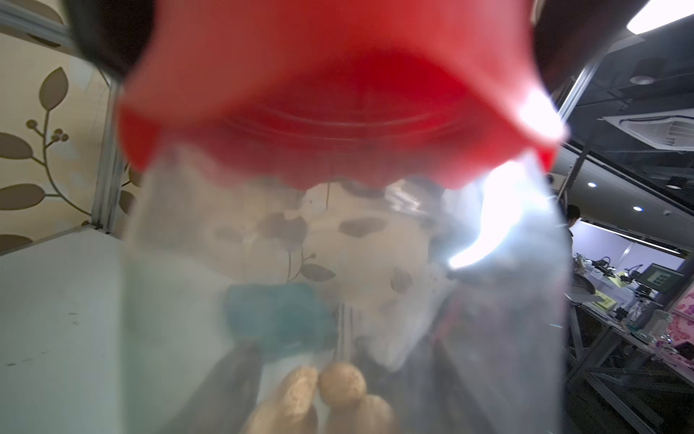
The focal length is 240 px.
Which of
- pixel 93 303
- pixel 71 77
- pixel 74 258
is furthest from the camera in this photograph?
pixel 74 258

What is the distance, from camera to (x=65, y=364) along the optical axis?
1.204ft

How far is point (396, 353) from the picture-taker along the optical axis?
162mm

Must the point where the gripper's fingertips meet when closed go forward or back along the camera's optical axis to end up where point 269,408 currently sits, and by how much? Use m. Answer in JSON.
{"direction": "back", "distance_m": 0.027}

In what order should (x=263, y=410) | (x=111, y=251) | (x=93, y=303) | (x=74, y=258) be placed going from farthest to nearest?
1. (x=111, y=251)
2. (x=74, y=258)
3. (x=93, y=303)
4. (x=263, y=410)

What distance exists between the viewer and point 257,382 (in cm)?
19.7

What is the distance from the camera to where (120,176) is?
2.183 feet

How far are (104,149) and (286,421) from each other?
819mm

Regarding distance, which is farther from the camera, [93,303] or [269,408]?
[93,303]

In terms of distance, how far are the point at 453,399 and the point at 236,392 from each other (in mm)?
201

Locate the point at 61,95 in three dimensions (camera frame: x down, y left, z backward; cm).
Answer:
(-23.4, 58.6, -49.8)

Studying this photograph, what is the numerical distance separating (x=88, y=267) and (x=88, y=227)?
0.546ft

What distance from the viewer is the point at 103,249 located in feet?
1.933

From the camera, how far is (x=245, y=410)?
61mm

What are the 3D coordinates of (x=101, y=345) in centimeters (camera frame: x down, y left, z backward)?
(20.4, 41.5, -40.8)

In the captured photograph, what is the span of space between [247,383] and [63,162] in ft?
2.310

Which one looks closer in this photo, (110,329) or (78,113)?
(110,329)

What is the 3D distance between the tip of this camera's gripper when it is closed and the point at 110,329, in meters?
0.564

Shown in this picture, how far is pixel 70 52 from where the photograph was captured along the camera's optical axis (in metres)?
0.484

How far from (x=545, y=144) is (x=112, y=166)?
894 mm

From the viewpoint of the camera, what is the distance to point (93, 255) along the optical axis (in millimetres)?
561

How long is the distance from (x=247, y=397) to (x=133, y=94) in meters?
0.209

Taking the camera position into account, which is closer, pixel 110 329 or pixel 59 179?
pixel 110 329

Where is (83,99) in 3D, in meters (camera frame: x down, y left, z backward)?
(-0.245, 0.585, -0.538)

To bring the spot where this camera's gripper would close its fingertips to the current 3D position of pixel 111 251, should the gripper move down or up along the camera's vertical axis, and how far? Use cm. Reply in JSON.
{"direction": "down", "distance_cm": 2.9}

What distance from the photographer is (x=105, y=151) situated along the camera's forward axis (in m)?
0.619

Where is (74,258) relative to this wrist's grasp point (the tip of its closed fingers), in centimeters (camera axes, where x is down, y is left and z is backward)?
(3.5, 60.3, -43.9)
